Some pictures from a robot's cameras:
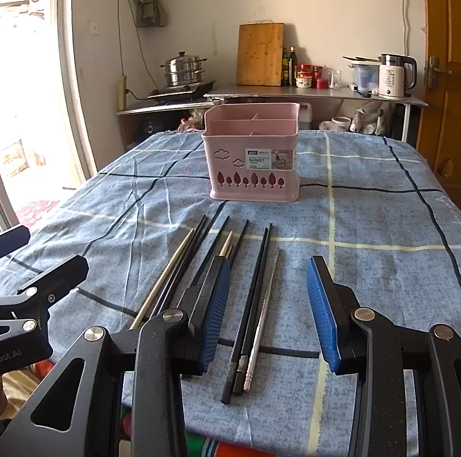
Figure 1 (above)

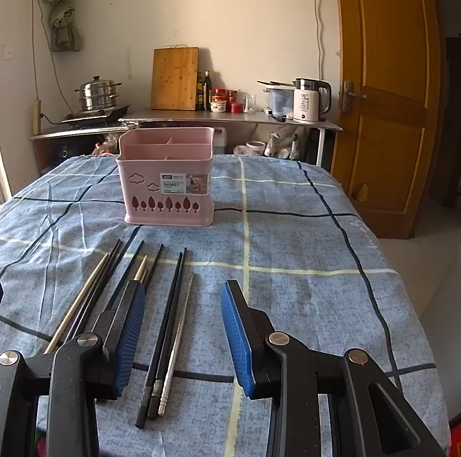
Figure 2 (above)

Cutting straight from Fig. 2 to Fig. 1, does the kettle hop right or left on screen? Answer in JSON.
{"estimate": "right"}
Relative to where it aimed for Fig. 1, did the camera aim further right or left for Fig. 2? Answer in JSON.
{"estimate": "right"}
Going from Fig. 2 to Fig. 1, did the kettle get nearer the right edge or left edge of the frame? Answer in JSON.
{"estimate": "right edge"}
